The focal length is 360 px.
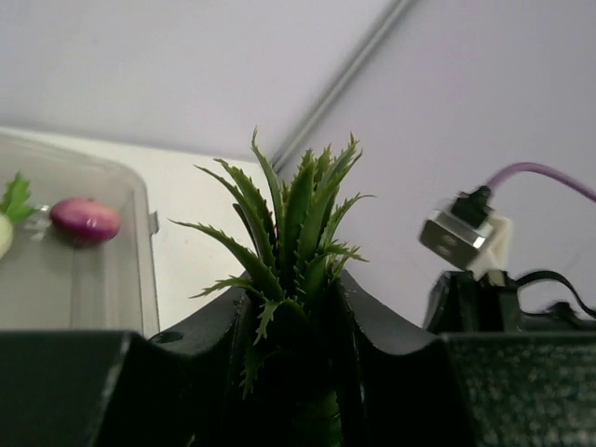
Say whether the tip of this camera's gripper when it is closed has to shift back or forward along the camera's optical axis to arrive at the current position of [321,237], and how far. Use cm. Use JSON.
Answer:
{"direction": "back", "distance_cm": 3.3}

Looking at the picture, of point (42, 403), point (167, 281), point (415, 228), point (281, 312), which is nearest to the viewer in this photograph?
point (42, 403)

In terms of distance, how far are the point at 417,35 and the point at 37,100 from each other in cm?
67.6

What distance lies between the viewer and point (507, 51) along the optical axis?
0.607 meters

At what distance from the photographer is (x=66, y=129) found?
0.611m

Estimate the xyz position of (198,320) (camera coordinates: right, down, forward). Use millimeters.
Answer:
(-23, 24, 85)

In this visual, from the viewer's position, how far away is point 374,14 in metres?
0.729

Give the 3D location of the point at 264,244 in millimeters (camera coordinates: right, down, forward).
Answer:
(-11, 7, 115)

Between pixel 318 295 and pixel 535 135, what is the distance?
626 millimetres

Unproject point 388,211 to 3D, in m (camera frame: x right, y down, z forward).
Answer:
(0.190, -0.019, 0.767)

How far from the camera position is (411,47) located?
0.721 m

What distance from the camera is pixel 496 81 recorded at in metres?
0.620

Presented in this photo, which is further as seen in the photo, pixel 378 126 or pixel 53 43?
pixel 378 126

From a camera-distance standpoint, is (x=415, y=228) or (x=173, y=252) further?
(x=415, y=228)

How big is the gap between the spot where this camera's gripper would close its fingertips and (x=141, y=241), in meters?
0.360

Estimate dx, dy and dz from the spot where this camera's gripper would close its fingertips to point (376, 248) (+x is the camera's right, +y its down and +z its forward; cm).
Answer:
(17.1, 4.2, 63.9)

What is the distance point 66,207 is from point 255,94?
17.25 inches

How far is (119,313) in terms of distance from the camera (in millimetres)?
460

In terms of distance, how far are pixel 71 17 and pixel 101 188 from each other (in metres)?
0.230

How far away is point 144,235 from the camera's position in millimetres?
458

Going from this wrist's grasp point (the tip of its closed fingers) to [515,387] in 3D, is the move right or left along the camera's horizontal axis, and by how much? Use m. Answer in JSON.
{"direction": "right", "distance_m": 0.021}

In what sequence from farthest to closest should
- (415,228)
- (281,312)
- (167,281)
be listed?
1. (415,228)
2. (167,281)
3. (281,312)

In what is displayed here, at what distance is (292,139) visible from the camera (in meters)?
0.918

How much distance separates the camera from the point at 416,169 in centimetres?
72.3

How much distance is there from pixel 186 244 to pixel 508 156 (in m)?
0.565

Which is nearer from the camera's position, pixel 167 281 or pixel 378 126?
pixel 167 281

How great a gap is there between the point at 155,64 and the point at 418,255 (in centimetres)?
59.1
